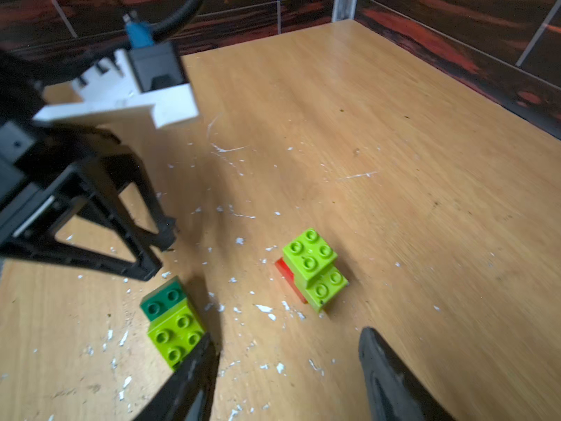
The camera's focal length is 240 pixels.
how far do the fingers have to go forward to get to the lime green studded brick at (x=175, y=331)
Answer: Along the tool axis, the lime green studded brick at (x=175, y=331) sits beyond the tool tip by 5.9 cm.
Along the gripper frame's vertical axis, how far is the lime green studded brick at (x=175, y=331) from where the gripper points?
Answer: The gripper's vertical error to the lime green studded brick at (x=175, y=331), expressed in its own frame, is 7.2 cm down.
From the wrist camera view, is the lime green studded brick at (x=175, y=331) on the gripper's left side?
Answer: Yes
